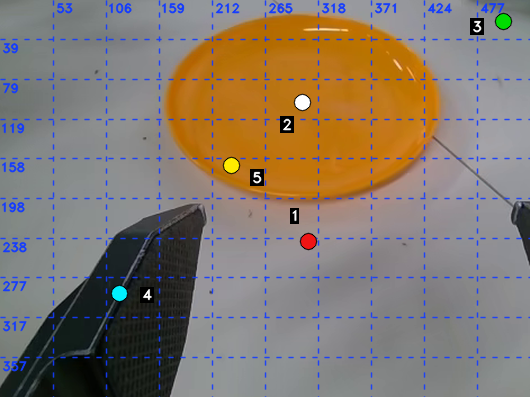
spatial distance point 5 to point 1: 3.0 inches.
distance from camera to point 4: 2.6 inches.
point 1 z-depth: 10.7 inches.
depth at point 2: 13.7 inches.
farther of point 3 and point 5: Point 3.
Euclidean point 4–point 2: 11.8 inches.
